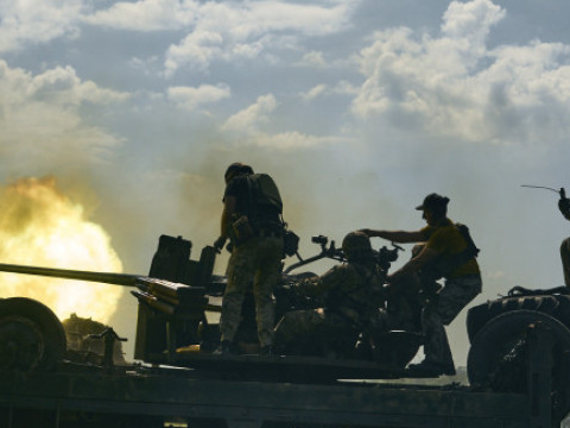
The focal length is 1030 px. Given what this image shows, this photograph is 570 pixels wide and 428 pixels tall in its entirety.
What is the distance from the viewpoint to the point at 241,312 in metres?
10.7

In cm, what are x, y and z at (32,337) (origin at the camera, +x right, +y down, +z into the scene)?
(-250, 122, 1016)

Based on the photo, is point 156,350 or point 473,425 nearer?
point 473,425

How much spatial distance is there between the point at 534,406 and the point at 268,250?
3043 mm

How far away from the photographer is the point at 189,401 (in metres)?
9.78

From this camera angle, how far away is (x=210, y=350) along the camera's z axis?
35.4 feet

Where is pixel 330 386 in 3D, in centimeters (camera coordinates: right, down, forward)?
(43, 162, 962)

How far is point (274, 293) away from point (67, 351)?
2.25m

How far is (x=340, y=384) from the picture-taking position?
9.92m

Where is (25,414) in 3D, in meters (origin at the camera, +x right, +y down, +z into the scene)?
(-2.55, 1.97, 10.09)

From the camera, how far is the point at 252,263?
1063cm

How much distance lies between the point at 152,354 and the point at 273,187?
87.6 inches

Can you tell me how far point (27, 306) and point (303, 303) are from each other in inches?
112

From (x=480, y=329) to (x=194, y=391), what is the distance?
10.0 ft

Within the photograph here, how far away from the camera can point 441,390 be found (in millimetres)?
9690

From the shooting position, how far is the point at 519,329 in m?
10.4

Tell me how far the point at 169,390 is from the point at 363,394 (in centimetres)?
186

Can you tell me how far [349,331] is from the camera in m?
10.6

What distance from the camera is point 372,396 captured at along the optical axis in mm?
9605
